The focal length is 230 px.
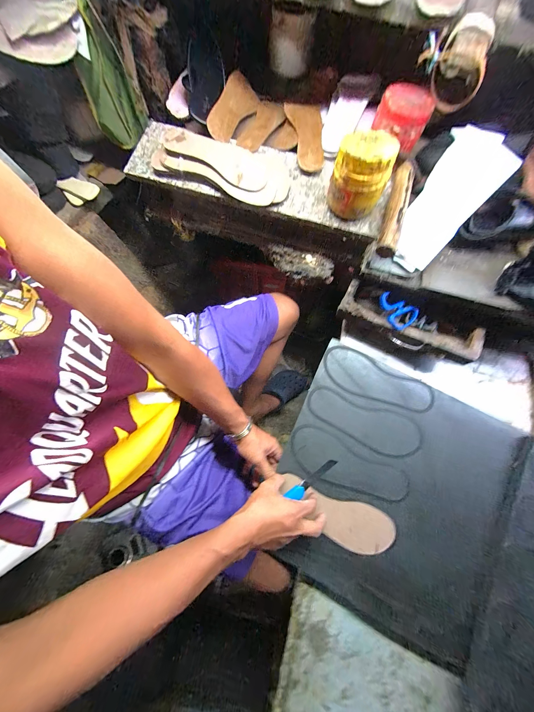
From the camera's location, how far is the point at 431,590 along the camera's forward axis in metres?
0.427

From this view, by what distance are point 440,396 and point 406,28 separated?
66.2 centimetres

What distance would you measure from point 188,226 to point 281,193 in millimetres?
264

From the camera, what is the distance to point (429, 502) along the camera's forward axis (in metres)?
0.472

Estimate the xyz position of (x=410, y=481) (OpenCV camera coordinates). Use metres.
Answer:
(0.295, 0.259, 0.477)

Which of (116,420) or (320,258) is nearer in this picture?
(116,420)

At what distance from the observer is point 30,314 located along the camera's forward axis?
182 millimetres

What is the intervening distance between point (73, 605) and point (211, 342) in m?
0.429

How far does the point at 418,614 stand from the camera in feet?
1.357

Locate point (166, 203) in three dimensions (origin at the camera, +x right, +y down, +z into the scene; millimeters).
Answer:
(-237, -358, 546)

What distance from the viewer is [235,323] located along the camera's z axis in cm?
57.3

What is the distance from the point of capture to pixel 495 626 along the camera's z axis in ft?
1.324

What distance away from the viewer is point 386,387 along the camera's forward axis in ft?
1.715

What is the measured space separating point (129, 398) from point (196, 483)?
0.846ft

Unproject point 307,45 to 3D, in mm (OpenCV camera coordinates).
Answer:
(93, -706, 527)

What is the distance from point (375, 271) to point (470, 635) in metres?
0.667

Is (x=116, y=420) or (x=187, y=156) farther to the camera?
(x=187, y=156)

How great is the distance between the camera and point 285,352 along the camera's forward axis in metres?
1.047

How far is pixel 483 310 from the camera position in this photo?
462 millimetres

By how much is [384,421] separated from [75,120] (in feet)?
3.530
